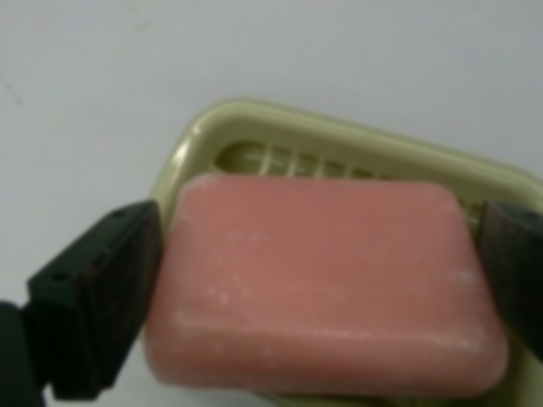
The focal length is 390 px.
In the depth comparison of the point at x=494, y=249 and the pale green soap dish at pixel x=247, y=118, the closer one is the point at x=494, y=249.
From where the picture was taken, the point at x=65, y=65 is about 0.20 metres away.
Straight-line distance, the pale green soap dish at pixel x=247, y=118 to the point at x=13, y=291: 0.11 metres.
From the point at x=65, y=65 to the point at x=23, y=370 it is 0.19 metres.
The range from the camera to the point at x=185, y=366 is 0.07 metres.
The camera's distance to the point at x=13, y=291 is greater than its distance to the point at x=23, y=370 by 0.10 metres.
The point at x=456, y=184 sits 0.12 metres from the camera.
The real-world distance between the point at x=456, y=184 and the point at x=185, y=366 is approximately 0.09 metres.
